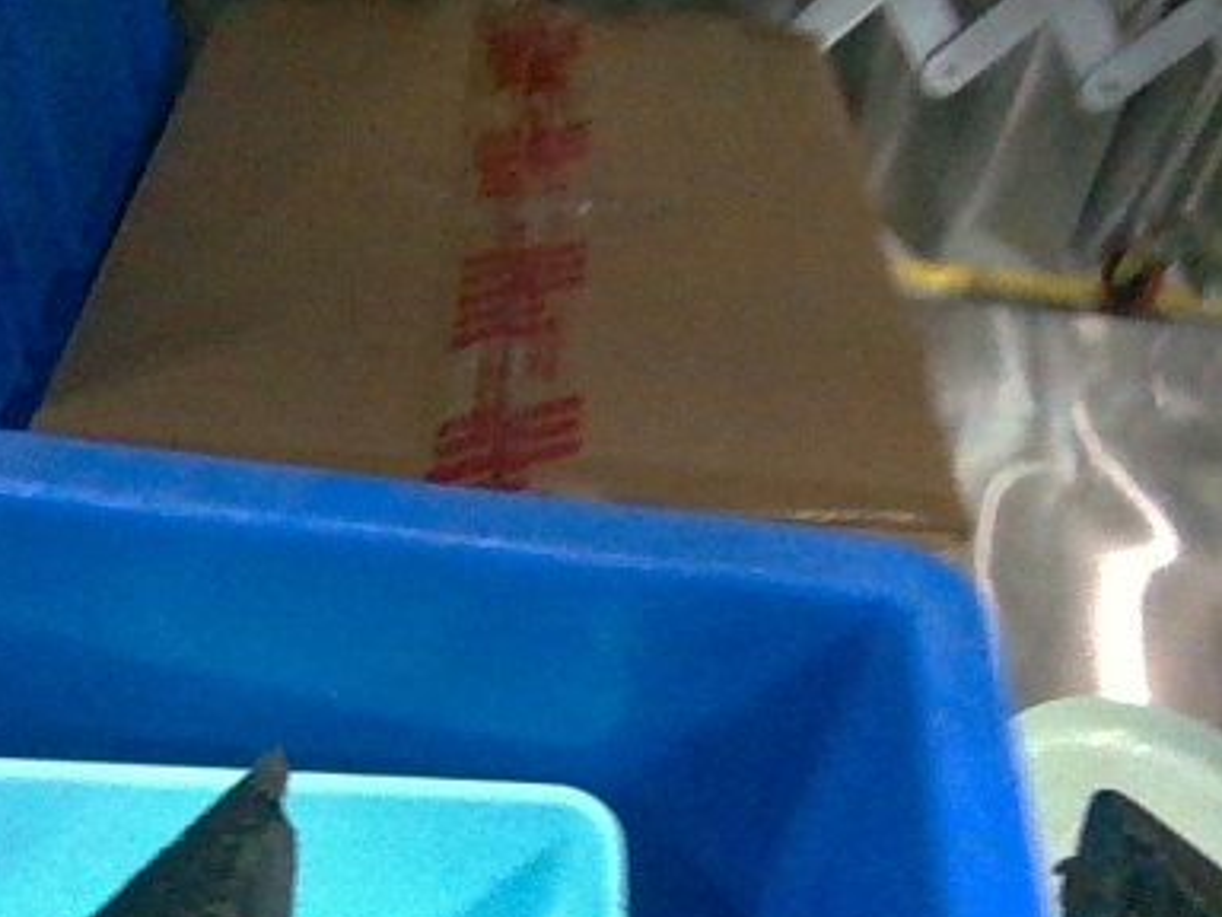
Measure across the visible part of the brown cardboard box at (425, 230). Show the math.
True size ≈ 39.2 cm
Opposite edges: (138, 195), (893, 288)
Apparent size = √((893 - 138)² + (288 - 195)²) = 761 px
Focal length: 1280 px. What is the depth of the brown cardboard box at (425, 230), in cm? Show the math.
Depth = focal length · true size / apparent size = 1280 · 39.2 / 761 = 65.9 cm
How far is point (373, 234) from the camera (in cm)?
65.6
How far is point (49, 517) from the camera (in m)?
0.25
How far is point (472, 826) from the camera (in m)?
0.28
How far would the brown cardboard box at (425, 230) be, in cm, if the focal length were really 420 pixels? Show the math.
Depth = focal length · true size / apparent size = 420 · 39.2 / 761 = 21.6 cm
